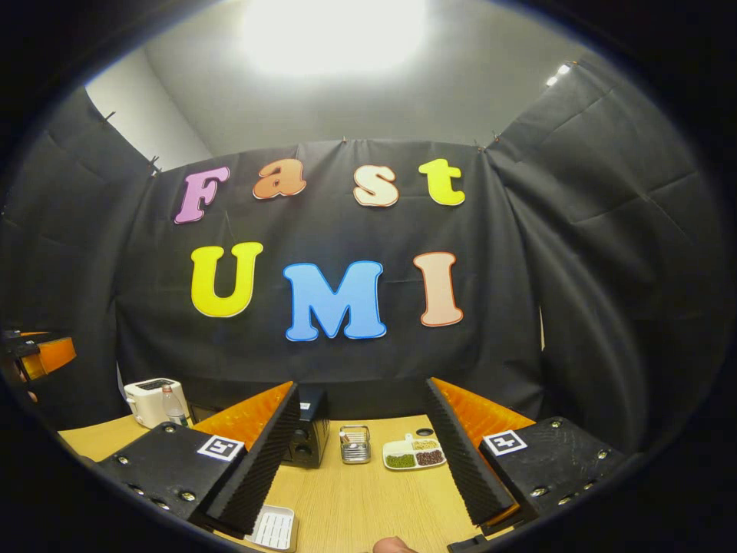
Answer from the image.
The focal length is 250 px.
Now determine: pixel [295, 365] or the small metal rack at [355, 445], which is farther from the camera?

pixel [295, 365]

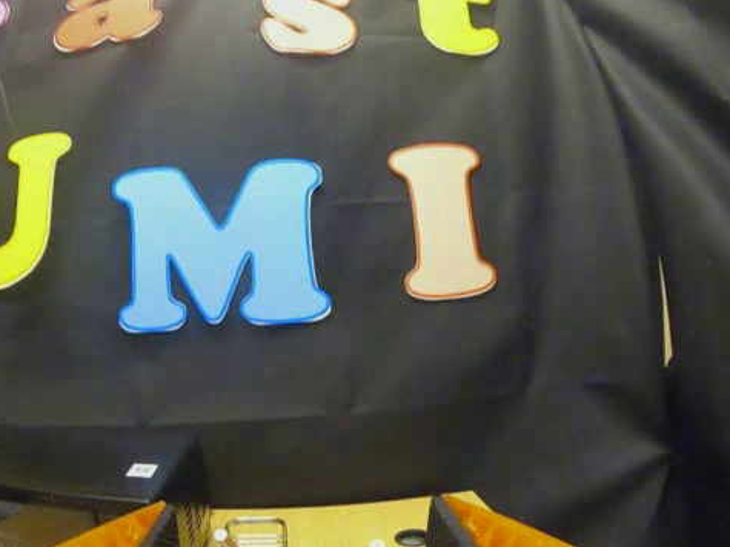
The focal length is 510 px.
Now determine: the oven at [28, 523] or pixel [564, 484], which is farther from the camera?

pixel [564, 484]

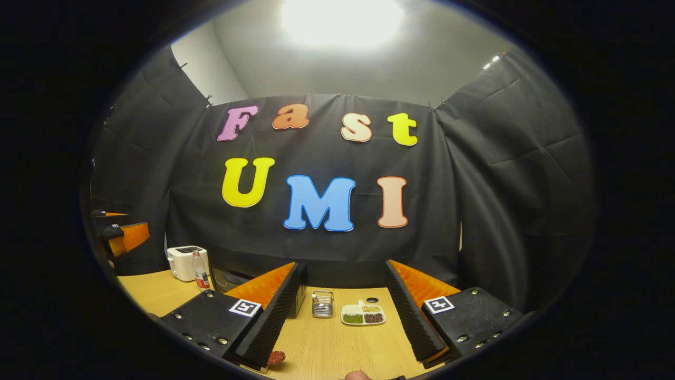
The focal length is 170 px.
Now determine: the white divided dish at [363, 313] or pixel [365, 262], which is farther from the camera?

pixel [365, 262]

